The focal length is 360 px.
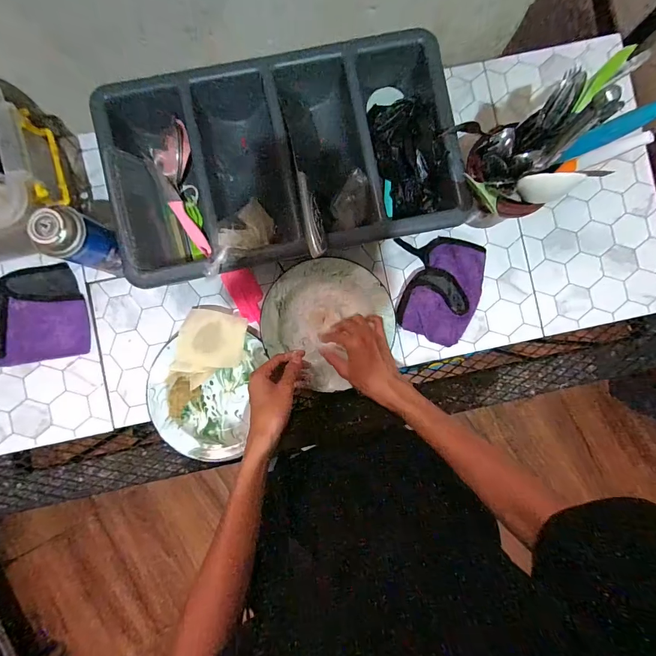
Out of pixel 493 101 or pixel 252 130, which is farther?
pixel 493 101

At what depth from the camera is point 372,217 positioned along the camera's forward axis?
53.8cm

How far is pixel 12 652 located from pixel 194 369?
49.79 inches

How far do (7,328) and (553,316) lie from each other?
36.06 inches

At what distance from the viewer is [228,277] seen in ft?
2.039

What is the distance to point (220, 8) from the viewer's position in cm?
46.6

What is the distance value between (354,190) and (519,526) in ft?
1.503

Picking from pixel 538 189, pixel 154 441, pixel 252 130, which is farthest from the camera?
pixel 154 441

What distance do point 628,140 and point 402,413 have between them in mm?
435

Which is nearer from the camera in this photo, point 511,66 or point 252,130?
point 252,130

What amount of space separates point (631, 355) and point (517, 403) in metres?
0.228

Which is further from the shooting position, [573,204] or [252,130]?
[573,204]

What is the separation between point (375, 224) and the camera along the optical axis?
1.779 ft

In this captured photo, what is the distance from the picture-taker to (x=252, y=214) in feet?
1.871

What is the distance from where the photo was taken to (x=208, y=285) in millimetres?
622

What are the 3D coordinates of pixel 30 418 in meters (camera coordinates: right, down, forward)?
(-0.490, 0.149, 0.594)

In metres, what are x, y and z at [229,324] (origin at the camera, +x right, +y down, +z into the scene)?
(-0.160, -0.006, 0.583)

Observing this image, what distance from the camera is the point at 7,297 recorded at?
58.4 centimetres

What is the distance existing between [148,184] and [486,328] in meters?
0.601

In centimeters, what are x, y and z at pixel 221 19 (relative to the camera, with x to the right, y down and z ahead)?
(-14.0, -40.7, 47.5)

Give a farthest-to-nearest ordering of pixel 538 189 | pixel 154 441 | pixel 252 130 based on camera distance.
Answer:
pixel 154 441 → pixel 252 130 → pixel 538 189

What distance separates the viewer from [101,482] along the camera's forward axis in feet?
1.964

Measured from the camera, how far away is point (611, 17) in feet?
4.449
